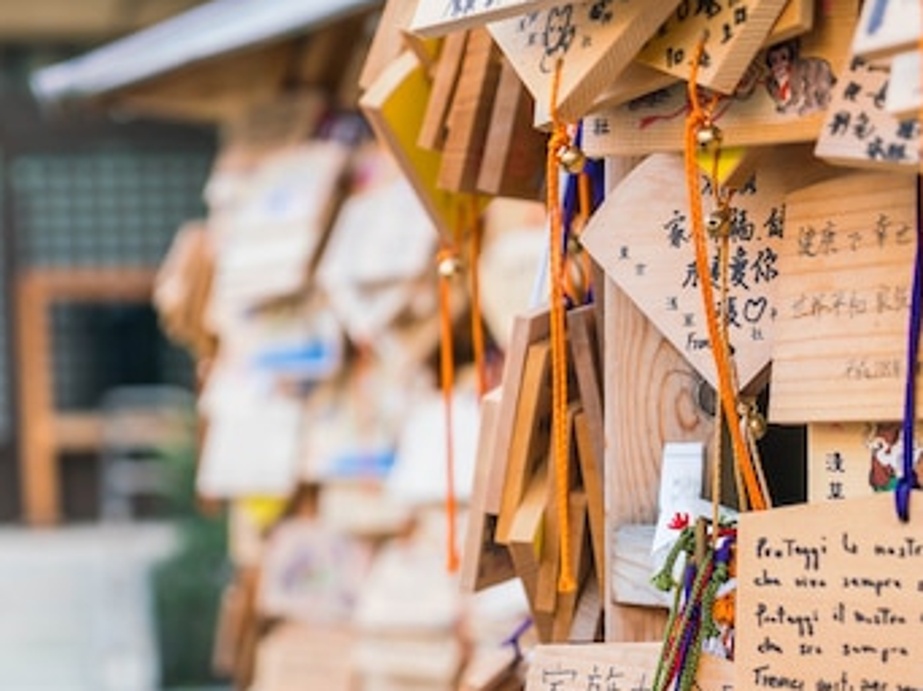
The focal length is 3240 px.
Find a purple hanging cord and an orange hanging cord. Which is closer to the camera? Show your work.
Purple hanging cord: pixel (913, 349), depth ~ 95.0 cm
Orange hanging cord: pixel (557, 330), depth ~ 109.2 cm
Compare the depths: 95.0 < 109.2
Closer: purple hanging cord
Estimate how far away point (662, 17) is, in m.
0.977
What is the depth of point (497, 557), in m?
1.147
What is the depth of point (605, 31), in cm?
98.7
